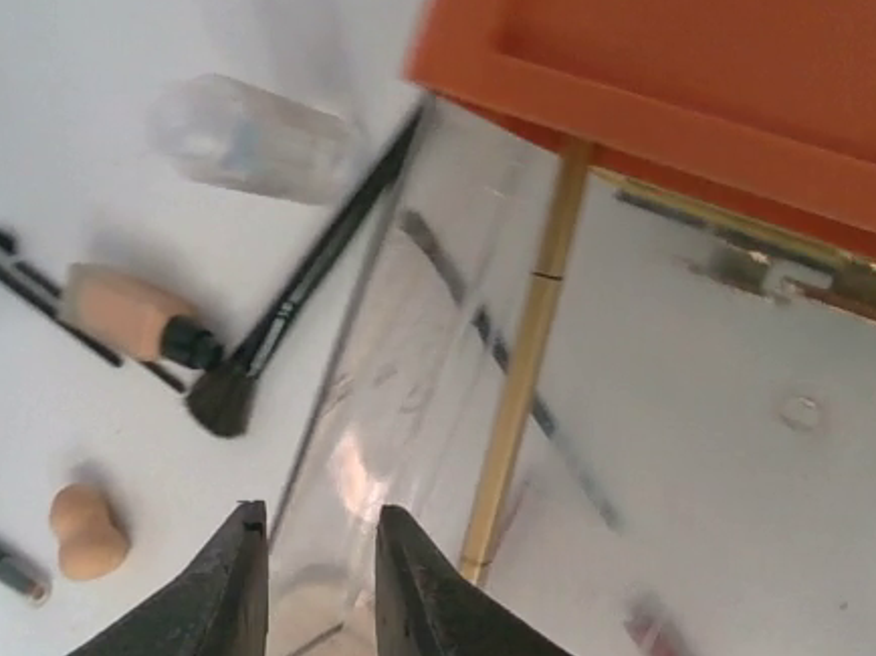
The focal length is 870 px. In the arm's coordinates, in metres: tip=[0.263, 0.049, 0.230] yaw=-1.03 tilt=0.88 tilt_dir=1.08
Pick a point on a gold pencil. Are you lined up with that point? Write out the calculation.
Gold pencil: at (517, 398)
Where the gripper would land if lowered straight down: (479, 445)
Gap right in the picture ≈ 0.009 m
Gap up in the picture ≈ 0.012 m
Picture right, in the arm's axes = (cos(yaw), sin(yaw)) = (cos(-1.03), sin(-1.03)) = (0.515, -0.857)
Picture up, in the arm's axes = (-sin(yaw), cos(yaw)) = (0.857, 0.515)
Move = gap right × picture right + gap up × picture up = 0.009 × (0.515, -0.857) + 0.012 × (0.857, 0.515) = (0.015, -0.002) m
Target = tip + move = (0.263, 0.049) + (0.015, -0.002) = (0.278, 0.047) m
Length of the move = √(0.015² + (-0.002)²) = 0.015 m
Lined up (within 0.02 m)? 0.015 < 0.02, so yes
